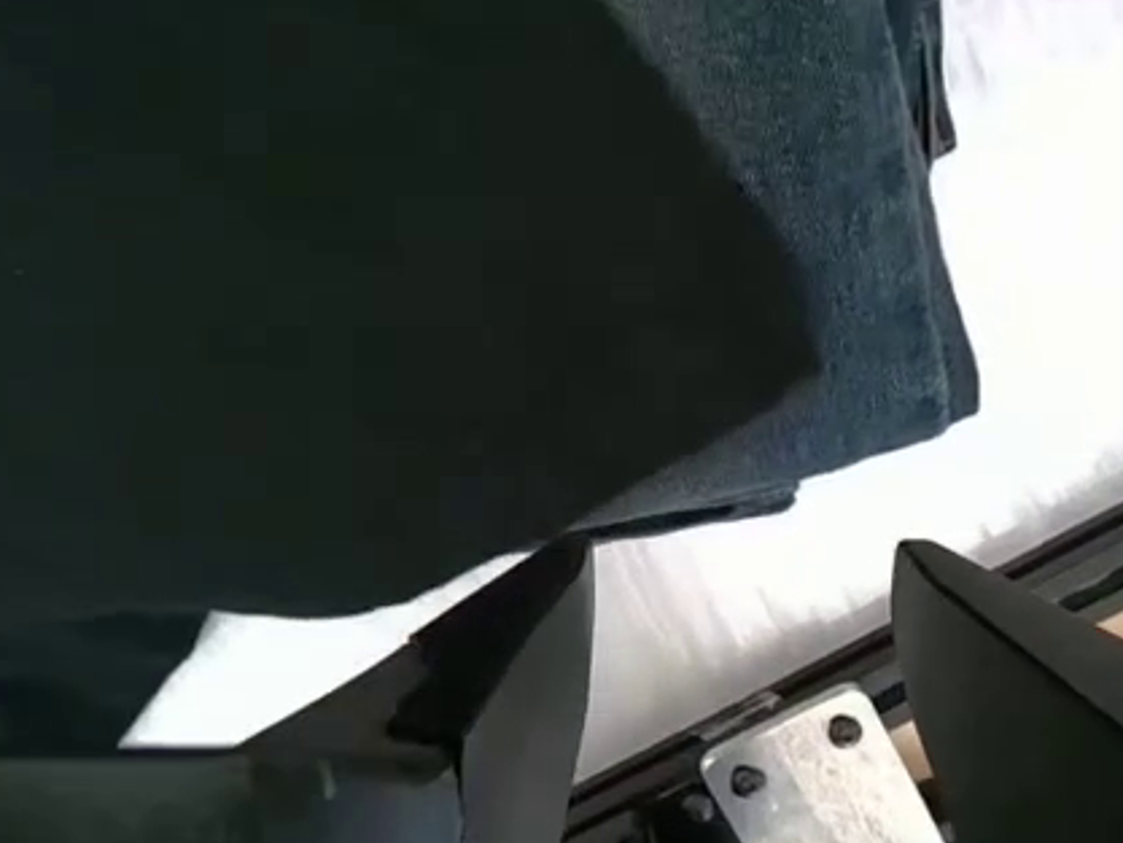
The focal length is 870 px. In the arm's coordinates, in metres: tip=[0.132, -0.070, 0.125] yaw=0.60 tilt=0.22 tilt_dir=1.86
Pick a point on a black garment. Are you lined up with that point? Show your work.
Black garment: pixel (292, 276)
Spot straight below the gripper: (693, 479)
Offset right in the picture ~ -0.072 m
Offset up in the picture ~ 0.037 m
Picture right, in the arm's axes = (cos(yaw), sin(yaw)) = (cos(0.60), sin(0.60)) = (0.825, 0.565)
Picture up, in the arm's axes = (-sin(yaw), cos(yaw)) = (-0.565, 0.825)
Move = offset right * picture right + offset up * picture up = -0.072 * (0.825, 0.565) + 0.037 * (-0.565, 0.825) = (-0.080, -0.010) m
New position = tip + move = (0.132, -0.070) + (-0.080, -0.010) = (0.052, -0.080) m
Distance to move = sqrt((-0.080)**2 + (-0.010)**2) = 0.081 m
Lined up (within 0.02 m)? 0.081 >= 0.02, so no
